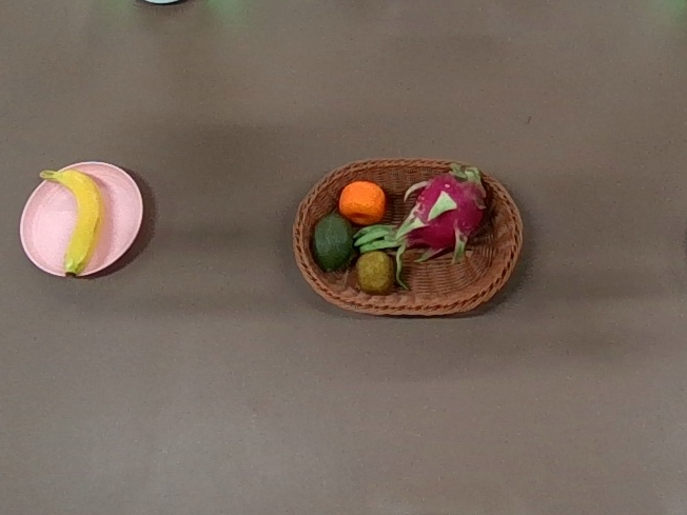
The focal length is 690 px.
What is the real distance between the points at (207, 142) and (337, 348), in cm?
42.9
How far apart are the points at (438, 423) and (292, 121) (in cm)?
56.5
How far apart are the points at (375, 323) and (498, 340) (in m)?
0.192
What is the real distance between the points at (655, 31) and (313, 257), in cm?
73.5
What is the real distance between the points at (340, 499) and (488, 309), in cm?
34.8
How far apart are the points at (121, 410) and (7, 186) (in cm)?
44.0
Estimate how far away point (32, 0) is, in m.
1.307
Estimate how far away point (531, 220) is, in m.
1.131
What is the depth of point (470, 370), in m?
1.053
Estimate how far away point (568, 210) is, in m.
1.139
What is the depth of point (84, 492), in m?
0.996
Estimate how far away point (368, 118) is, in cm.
120.2
